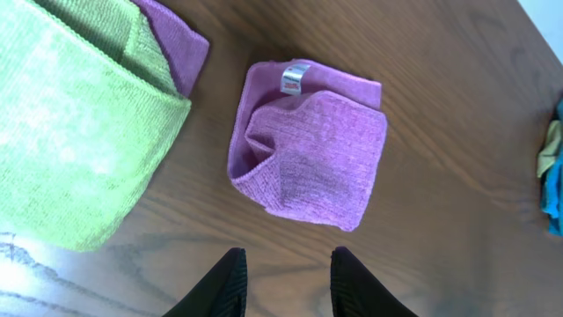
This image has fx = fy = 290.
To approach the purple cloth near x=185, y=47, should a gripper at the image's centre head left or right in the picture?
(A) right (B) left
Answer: (B)
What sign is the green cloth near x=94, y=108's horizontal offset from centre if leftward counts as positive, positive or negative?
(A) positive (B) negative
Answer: (A)
